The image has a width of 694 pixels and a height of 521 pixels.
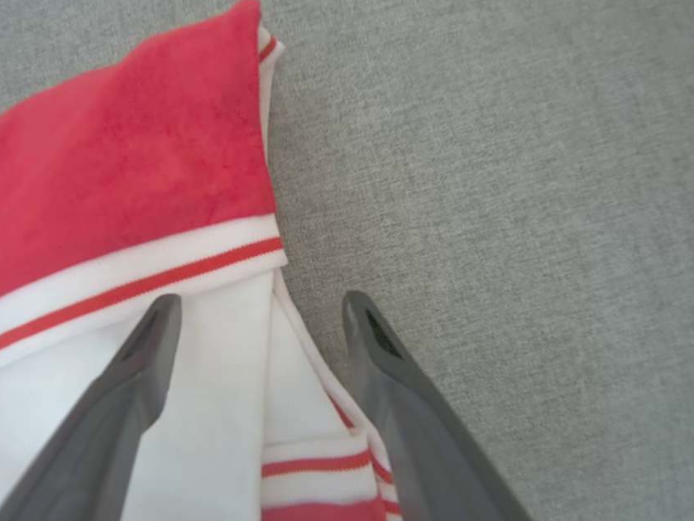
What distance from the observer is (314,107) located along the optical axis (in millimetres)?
132

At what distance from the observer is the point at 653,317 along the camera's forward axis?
127 mm

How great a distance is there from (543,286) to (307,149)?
0.080 meters

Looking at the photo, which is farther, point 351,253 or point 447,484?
point 351,253

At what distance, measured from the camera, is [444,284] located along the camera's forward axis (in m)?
0.125

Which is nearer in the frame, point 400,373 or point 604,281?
point 400,373

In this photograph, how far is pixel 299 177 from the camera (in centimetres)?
12.7

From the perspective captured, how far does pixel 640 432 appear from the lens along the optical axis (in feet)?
0.405

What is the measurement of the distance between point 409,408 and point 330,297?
0.052 metres

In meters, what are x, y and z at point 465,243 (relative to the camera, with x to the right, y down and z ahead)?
(0.034, -0.005, 0.127)

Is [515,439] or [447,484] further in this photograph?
[515,439]

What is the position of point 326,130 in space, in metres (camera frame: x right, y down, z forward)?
(-0.007, -0.040, 0.131)

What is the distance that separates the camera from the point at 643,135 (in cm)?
13.6

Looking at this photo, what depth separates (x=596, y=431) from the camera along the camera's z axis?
0.123 meters

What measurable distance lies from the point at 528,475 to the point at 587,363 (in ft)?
0.118

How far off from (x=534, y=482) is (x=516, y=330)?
44 mm

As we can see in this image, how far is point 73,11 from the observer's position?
0.449ft

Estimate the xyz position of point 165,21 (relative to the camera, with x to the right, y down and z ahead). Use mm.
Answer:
(-62, -82, 136)

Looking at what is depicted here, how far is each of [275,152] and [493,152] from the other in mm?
65

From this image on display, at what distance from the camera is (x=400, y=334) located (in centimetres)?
12.2

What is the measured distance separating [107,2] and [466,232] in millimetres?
147
